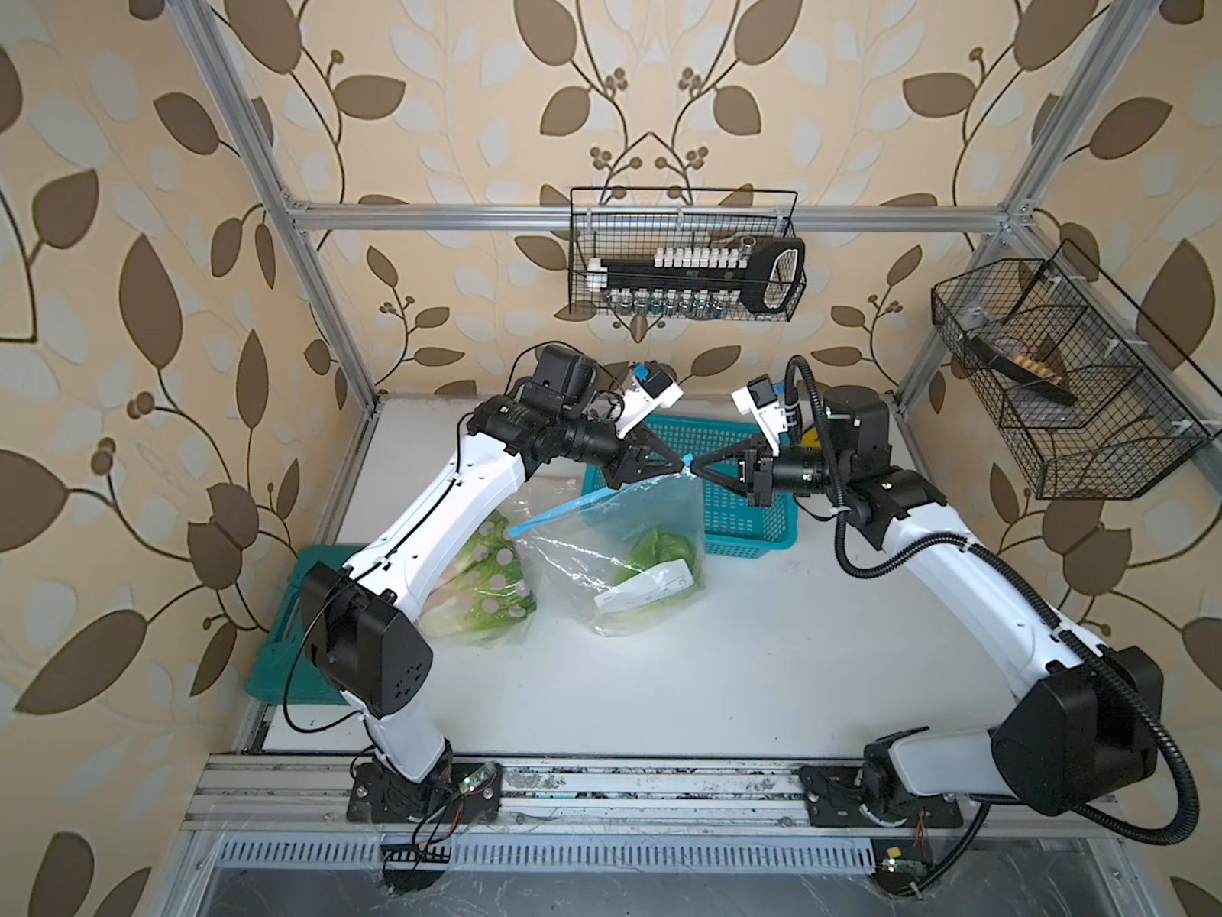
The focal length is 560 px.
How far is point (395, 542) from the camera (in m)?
0.478
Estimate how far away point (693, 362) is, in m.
1.197
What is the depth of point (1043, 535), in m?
0.886
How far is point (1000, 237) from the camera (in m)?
0.934
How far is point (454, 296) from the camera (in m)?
1.072
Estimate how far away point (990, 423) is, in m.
0.774
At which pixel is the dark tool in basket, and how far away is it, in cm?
(1048, 389), 76.4 cm
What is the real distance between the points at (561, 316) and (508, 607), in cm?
57.4
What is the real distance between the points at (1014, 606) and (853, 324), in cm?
76.9
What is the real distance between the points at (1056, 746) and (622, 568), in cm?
47.7
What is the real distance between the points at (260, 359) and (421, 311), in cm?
30.5
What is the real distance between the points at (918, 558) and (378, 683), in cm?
49.3
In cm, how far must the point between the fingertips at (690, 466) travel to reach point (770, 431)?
11.1
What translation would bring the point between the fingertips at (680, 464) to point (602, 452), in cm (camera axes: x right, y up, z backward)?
-10.1, 1.4, 6.2
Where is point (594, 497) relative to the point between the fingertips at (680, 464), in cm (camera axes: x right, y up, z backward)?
-11.1, -4.4, -3.3
